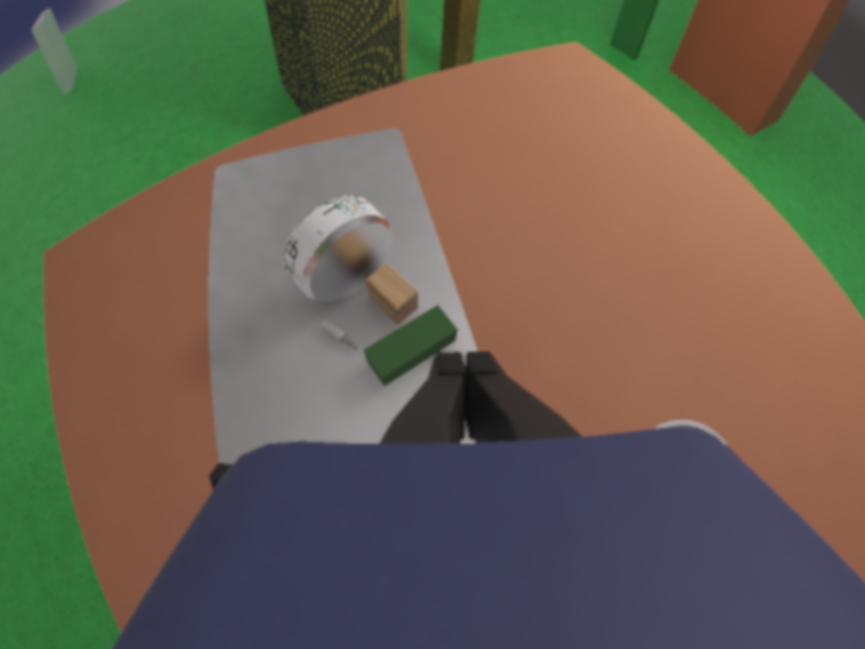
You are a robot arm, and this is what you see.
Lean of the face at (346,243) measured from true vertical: 1 degree
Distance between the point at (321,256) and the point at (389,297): 0.063 m
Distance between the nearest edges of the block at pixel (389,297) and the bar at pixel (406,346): 0.011 m
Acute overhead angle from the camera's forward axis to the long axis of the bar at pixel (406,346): 51 degrees
